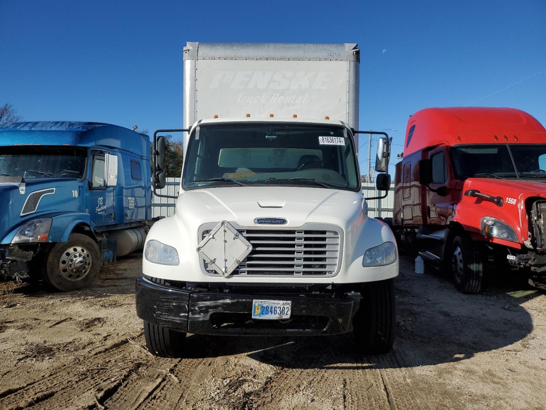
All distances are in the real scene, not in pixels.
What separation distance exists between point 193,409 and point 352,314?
1.37 meters

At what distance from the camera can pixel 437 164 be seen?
24.4 feet

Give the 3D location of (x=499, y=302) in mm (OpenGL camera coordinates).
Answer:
(3380, -1456, -5742)

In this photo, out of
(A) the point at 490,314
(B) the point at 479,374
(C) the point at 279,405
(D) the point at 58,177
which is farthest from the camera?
(D) the point at 58,177

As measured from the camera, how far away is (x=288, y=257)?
312cm

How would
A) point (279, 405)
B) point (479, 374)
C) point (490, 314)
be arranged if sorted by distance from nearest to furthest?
1. point (279, 405)
2. point (479, 374)
3. point (490, 314)

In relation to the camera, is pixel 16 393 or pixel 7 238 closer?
pixel 16 393

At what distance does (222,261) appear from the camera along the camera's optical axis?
306 centimetres

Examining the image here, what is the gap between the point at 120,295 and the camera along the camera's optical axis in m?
5.95

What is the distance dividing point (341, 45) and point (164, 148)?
3.21 metres

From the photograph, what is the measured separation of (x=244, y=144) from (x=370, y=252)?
1988 millimetres

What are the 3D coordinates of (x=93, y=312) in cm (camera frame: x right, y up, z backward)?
(-236, -142, -505)

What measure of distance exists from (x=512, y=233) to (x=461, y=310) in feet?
4.24

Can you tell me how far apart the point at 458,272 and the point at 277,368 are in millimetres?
4298

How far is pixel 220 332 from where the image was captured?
9.92ft

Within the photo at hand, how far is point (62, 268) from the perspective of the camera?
20.1 ft

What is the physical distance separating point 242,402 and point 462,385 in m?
1.80

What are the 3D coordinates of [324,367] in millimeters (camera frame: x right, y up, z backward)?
(464, -1461, -3469)

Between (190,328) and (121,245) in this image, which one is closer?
(190,328)

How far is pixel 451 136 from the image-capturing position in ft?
23.2

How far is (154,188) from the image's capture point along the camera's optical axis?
4.81 meters

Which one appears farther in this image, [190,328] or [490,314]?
[490,314]

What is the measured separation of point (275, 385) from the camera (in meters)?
3.12
